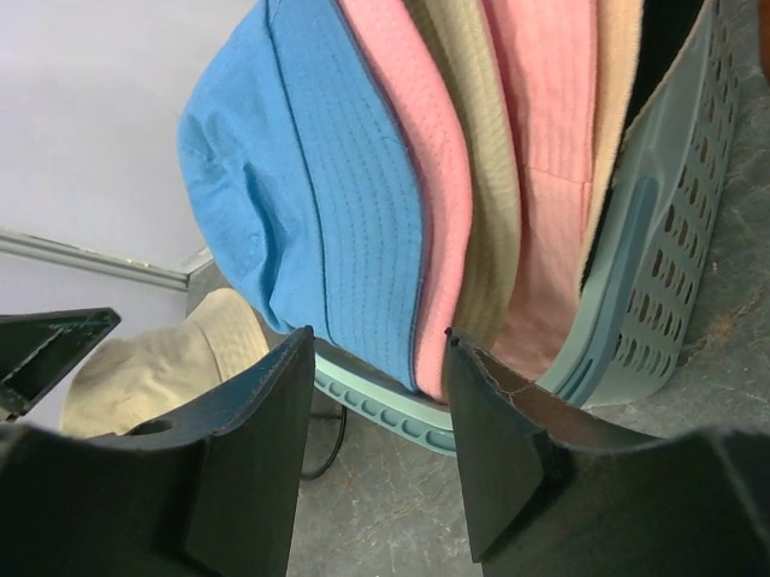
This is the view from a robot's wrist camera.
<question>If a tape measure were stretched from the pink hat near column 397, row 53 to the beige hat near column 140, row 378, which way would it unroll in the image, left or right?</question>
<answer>left</answer>
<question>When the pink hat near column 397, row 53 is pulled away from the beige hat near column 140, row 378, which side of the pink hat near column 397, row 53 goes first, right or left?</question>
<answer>right</answer>
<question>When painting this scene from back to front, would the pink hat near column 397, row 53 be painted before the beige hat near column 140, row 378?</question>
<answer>no</answer>
